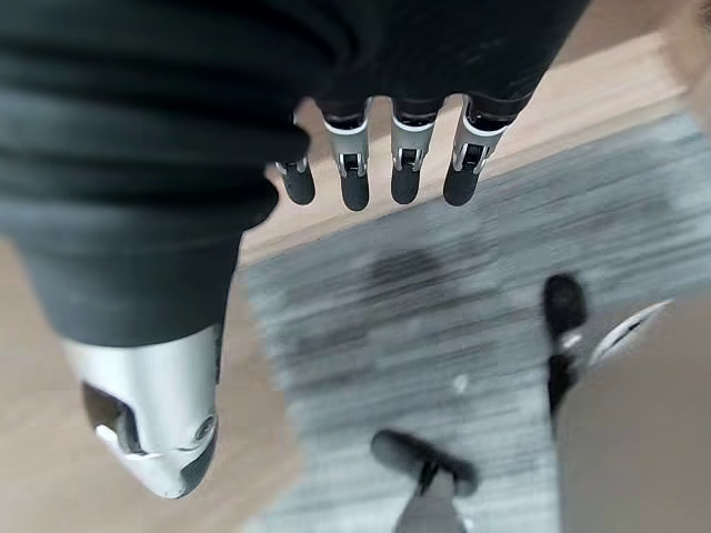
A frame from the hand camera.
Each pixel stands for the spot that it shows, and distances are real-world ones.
The spot at x=296, y=320 lies at a distance from the spot at x=604, y=58 of about 65.7cm.
Looking through the camera, the spot at x=604, y=58 is about 53.5cm away.
The depth of the spot at x=296, y=320 is 67.4cm.
Of the spot at x=319, y=482 and the spot at x=47, y=285, the one sitting further away is the spot at x=319, y=482.
A straight line from the spot at x=520, y=250 to the spot at x=362, y=394 would be 36.9cm long.
The additional distance from the camera to the spot at x=362, y=394, beyond the spot at x=76, y=319, is 57.1cm.
The distance separating the spot at x=76, y=319 and the spot at x=47, y=285 is roughly 0.7cm.
